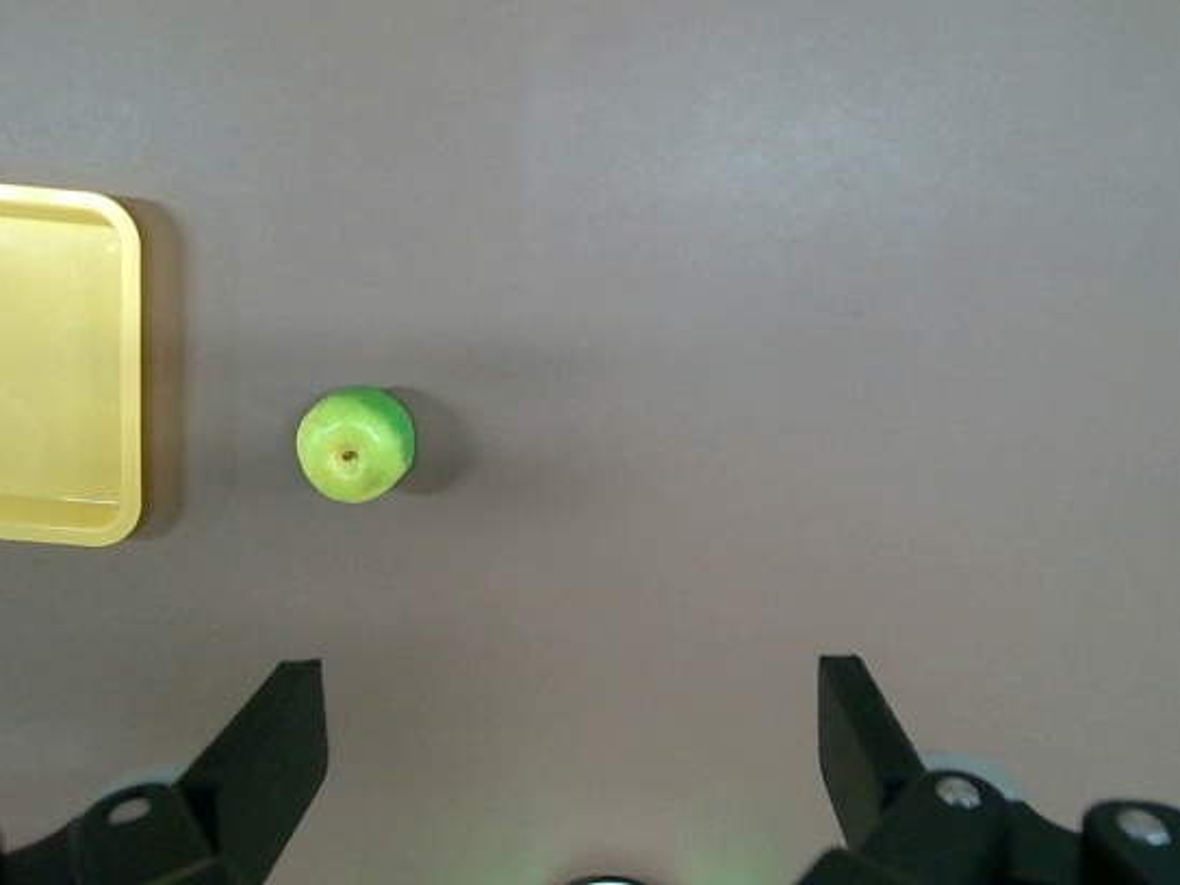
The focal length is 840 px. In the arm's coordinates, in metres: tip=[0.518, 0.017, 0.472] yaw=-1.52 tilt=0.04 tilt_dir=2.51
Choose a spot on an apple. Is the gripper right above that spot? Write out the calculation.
Apple: pixel (354, 441)
Spot straight below the gripper: (623, 353)
Gap right in the picture: about -0.185 m
Gap up in the picture: about -0.049 m
Picture right, in the arm's axes = (cos(yaw), sin(yaw)) = (cos(-1.52), sin(-1.52)) = (0.051, -0.999)
Picture up, in the arm's axes = (-sin(yaw), cos(yaw)) = (0.999, 0.051)
Move = gap right * picture right + gap up * picture up = -0.185 * (0.051, -0.999) + (-0.049) * (0.999, 0.051) = (-0.058, 0.182) m
New position = tip + move = (0.518, 0.017) + (-0.058, 0.182) = (0.460, 0.199) m
Distance to move = sqrt((-0.058)^2 + 0.182^2) = 0.191 m
Lined up (within 0.02 m)? 0.191 >= 0.02, so no
